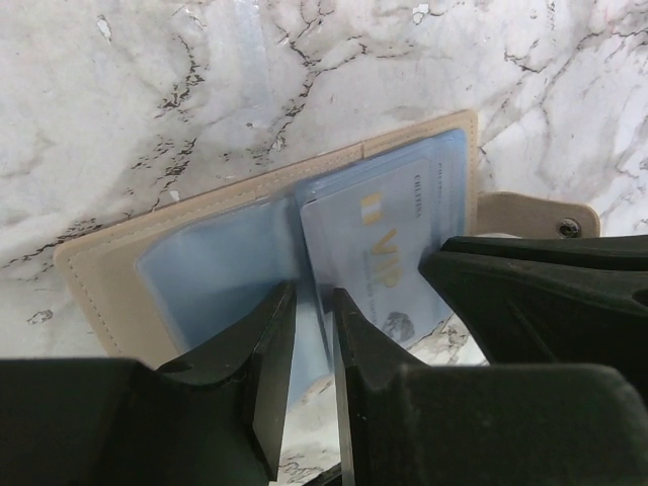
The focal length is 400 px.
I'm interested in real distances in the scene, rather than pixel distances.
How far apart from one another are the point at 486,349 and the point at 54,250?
0.148 m

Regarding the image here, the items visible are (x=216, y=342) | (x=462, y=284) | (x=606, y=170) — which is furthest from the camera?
(x=606, y=170)

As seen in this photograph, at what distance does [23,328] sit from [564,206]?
19.2cm

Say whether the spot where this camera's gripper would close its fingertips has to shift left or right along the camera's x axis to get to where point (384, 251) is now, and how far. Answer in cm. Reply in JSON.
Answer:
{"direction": "right", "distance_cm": 3.0}

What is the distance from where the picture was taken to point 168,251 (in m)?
0.124

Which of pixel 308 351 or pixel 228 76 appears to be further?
pixel 308 351

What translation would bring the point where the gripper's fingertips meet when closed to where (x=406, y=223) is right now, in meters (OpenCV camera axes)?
(0.039, -0.029, 0.012)

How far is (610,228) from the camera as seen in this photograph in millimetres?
276

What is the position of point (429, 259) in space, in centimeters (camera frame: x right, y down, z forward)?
(4.2, 0.5, 16.4)

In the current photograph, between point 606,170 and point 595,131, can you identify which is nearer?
point 595,131

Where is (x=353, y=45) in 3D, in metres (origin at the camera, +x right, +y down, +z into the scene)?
(0.009, -0.066, 0.128)

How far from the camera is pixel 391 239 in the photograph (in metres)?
0.160

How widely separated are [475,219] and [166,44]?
0.147 metres

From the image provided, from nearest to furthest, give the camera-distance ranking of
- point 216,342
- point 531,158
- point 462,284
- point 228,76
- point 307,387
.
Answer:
point 216,342
point 228,76
point 462,284
point 307,387
point 531,158

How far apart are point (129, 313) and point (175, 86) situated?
0.071m

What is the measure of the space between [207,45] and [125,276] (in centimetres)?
7.1

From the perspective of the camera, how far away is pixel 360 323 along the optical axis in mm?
105

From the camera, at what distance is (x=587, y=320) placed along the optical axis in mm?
116

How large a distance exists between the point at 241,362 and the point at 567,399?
58 mm

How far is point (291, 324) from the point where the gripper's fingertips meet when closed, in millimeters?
25

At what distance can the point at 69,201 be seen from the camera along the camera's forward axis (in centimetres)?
10.5

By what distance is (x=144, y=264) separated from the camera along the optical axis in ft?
0.399

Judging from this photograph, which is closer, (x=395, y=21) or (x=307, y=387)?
(x=395, y=21)

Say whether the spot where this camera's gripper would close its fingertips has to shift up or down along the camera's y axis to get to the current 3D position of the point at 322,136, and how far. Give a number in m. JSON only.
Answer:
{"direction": "up", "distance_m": 0.057}

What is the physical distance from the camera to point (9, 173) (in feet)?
0.316

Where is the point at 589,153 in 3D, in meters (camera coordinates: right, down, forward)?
(0.150, -0.054, 0.224)

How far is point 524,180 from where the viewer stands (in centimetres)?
20.3
